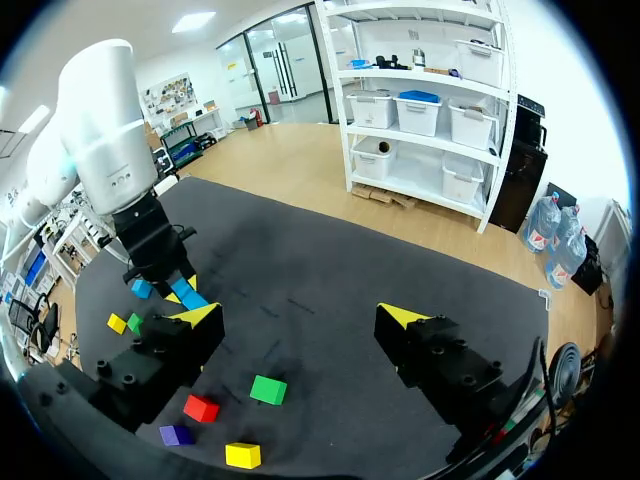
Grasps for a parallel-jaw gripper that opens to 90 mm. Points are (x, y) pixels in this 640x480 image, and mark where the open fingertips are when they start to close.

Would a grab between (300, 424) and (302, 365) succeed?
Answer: No

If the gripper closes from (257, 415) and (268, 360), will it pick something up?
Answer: Yes

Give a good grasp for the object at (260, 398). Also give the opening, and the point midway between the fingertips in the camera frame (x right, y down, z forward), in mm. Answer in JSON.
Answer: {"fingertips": [[258, 415], [284, 363]], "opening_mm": 78, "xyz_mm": [-42, 187, 198]}

